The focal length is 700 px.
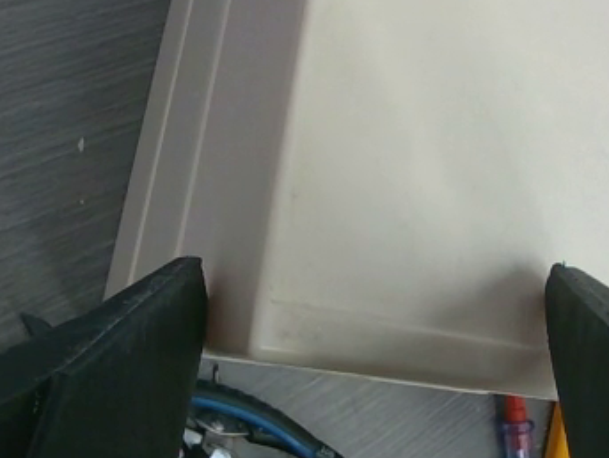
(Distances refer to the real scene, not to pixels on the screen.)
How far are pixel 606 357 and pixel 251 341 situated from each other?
2.32 inches

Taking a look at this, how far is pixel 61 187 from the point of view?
1.125 feet

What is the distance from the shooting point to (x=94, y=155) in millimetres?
350

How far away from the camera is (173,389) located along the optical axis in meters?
0.129

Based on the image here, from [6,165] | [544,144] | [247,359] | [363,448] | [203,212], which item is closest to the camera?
[247,359]

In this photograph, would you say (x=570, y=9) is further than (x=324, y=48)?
Yes

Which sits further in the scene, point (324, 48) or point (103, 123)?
point (103, 123)

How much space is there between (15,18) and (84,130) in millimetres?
62

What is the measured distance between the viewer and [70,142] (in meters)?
0.347

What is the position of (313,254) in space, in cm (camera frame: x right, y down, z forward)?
(0.2, 0.5, 12.7)

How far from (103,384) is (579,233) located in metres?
0.104

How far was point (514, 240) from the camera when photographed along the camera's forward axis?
0.470 ft

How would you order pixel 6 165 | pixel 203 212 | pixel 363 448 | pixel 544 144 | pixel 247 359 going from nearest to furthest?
pixel 247 359, pixel 544 144, pixel 203 212, pixel 6 165, pixel 363 448

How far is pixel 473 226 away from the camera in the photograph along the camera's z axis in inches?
5.51

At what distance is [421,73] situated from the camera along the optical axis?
0.141m

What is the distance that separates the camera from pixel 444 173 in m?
0.139

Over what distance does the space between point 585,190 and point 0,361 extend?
0.392 ft

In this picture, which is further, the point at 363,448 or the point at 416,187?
the point at 363,448

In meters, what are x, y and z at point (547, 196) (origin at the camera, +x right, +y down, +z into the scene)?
(0.053, -0.007, 0.148)

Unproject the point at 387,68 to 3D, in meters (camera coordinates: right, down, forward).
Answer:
(0.017, -0.032, 0.138)

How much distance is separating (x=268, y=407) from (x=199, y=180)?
18.1 centimetres

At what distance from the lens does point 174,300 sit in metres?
0.130

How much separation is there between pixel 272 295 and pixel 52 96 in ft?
0.858
